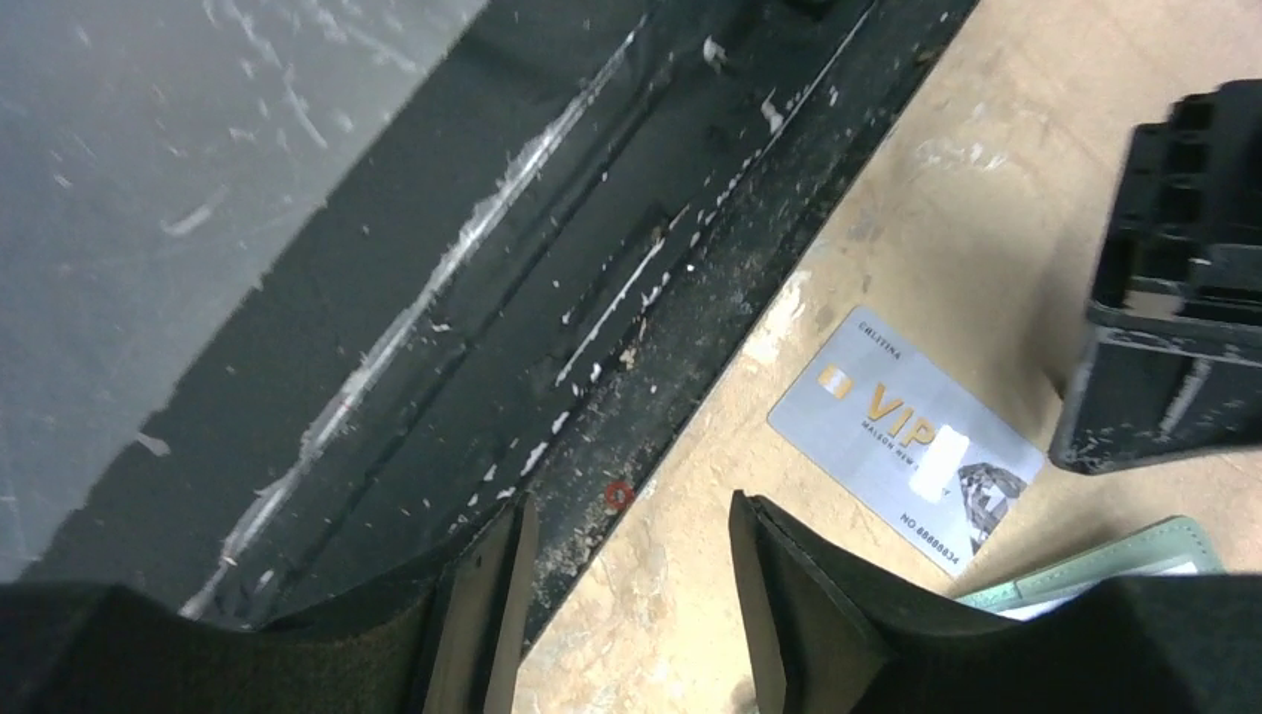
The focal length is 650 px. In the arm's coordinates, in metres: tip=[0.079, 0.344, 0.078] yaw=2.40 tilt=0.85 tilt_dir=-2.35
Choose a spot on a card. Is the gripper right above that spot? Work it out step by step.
Card: pixel (874, 412)
Where the gripper would land: (622, 494)
Offset right in the picture: about 0.088 m
Offset up in the picture: about 0.027 m
Picture right, in the arm's axes = (cos(yaw), sin(yaw)) = (cos(2.40), sin(2.40)) = (-0.737, 0.675)
Picture up, in the arm's axes = (-sin(yaw), cos(yaw)) = (-0.675, -0.737)
Move = offset right * picture right + offset up * picture up = 0.088 * (-0.737, 0.675) + 0.027 * (-0.675, -0.737) = (-0.083, 0.040) m
Goal = tip + move = (0.079, 0.344) + (-0.083, 0.040) = (-0.004, 0.384) m
Distance to move = sqrt((-0.083)^2 + 0.040^2) = 0.092 m
Lined up (within 0.02 m)? 0.092 >= 0.02, so no
